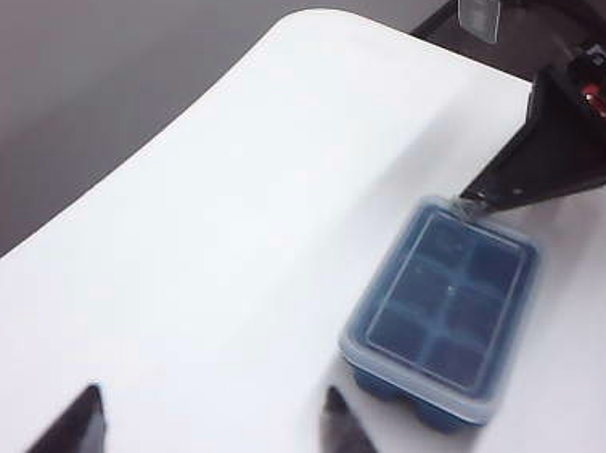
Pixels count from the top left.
Q: What's the minimum gripper opening that fits around the lid at x=447, y=288? A rough figure will do.
A: ~7 cm
Q: Please tell me the depth of the lid at x=447, y=288 as seen from the camera. A rough figure will do.
A: ~34 cm
